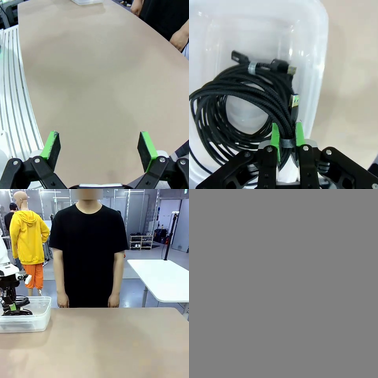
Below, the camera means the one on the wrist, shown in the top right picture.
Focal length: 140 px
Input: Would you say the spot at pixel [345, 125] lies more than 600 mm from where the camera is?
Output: no
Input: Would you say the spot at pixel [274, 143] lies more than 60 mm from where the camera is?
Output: yes
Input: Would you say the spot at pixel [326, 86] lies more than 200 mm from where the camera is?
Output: yes
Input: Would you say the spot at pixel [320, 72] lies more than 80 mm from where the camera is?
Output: yes
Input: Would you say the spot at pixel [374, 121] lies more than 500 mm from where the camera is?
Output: no
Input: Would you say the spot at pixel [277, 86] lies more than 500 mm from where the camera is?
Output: no
